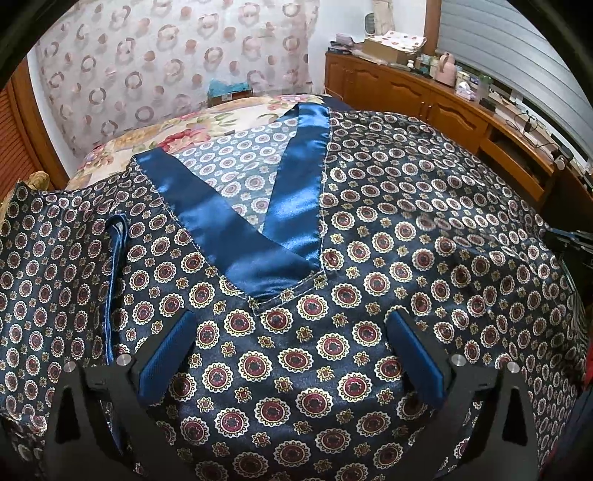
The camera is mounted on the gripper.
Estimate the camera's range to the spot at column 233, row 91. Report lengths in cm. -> The camera is 133.5cm from the spot at column 233, row 91.
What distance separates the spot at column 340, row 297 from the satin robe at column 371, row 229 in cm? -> Just about 5.5cm.
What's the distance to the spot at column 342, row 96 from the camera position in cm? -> It's 154.8cm away.
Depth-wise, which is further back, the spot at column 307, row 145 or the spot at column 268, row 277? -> My answer is the spot at column 307, row 145.
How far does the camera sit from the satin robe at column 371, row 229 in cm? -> Close to 14.5cm.
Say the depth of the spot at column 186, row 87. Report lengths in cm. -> The depth is 128.2cm.
